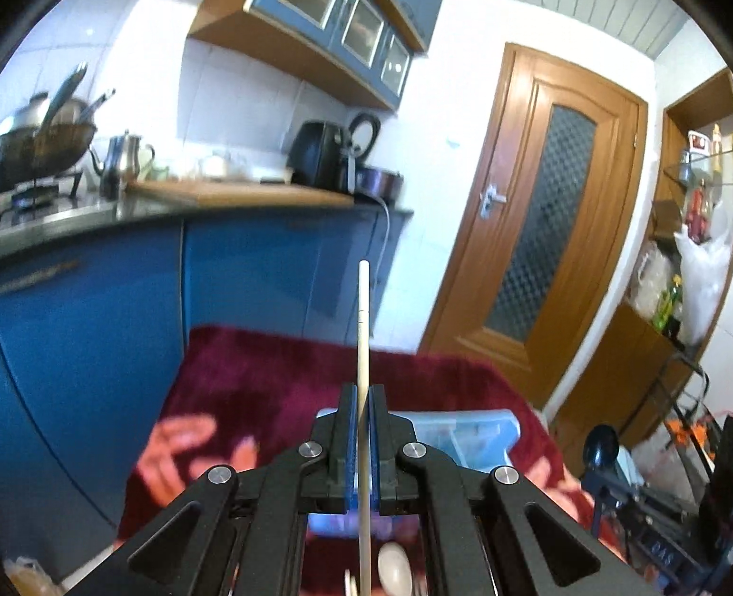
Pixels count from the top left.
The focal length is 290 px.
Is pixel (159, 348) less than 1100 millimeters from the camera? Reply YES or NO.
YES
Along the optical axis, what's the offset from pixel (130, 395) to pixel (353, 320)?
Around 1001 millimeters
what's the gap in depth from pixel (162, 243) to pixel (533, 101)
Around 654 millimeters
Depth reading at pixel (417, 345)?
Around 1692 millimeters
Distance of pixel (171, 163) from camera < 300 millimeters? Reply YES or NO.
NO
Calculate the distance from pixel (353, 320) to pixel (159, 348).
Around 1008 millimeters
